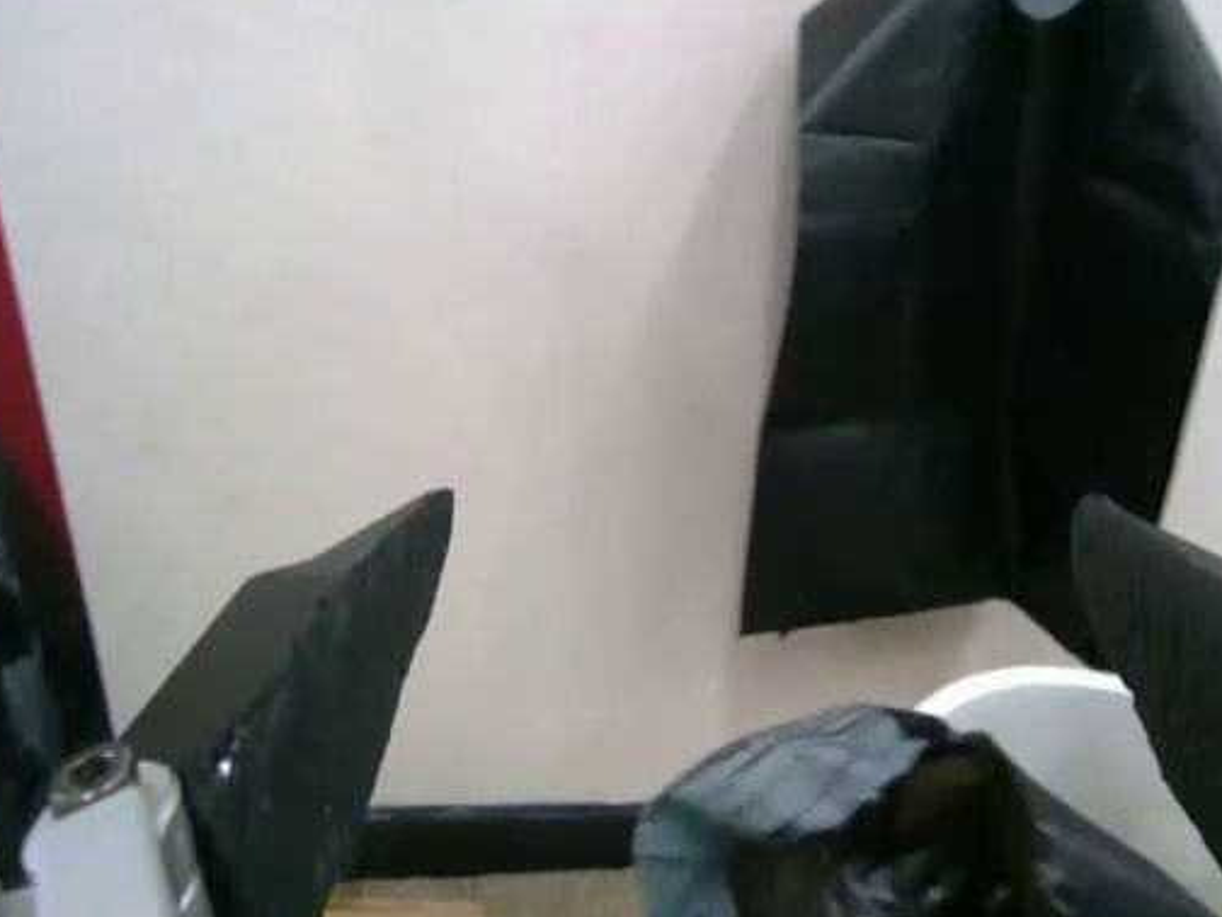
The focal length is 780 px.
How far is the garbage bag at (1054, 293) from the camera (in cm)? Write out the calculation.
Actual span ≈ 23.5 cm
Opposite edges: (793, 267), (1208, 309)
Span in the image = √((1208 − 793)² + (309 − 267)²) = 417 px
Depth = focal length × actual span ÷ span in the image = 780 × 23.5 ÷ 417 = 44.0 cm
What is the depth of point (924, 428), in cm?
50.1
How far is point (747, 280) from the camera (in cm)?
51.8
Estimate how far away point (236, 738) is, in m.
0.074
